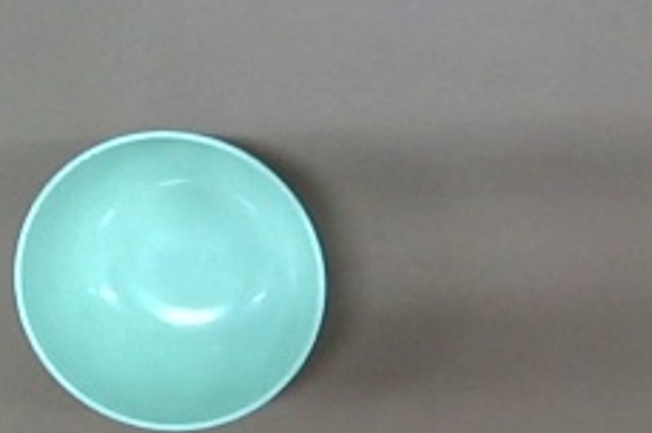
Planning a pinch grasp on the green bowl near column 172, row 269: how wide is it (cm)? 13.8 centimetres.
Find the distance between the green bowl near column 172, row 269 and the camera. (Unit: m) 0.531 metres.
